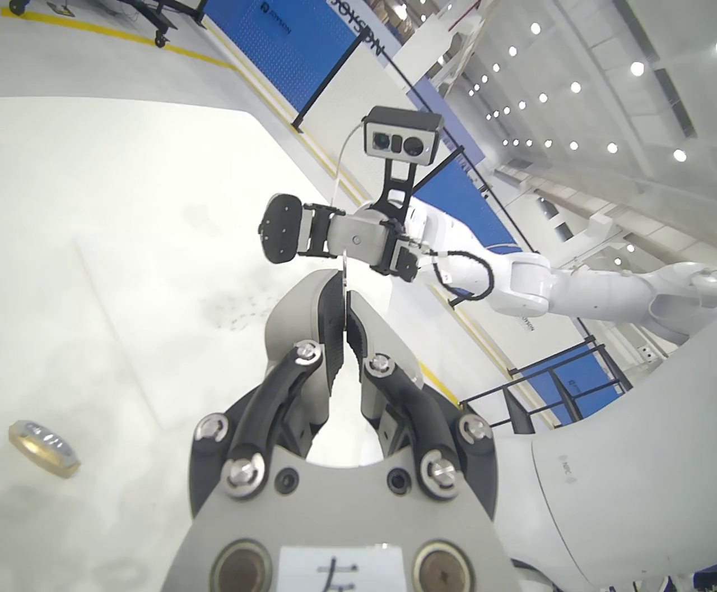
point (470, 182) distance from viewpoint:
3.0 m
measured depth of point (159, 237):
0.3 m
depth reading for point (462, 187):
3.0 m
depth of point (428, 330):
2.8 m
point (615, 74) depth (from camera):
3.5 m
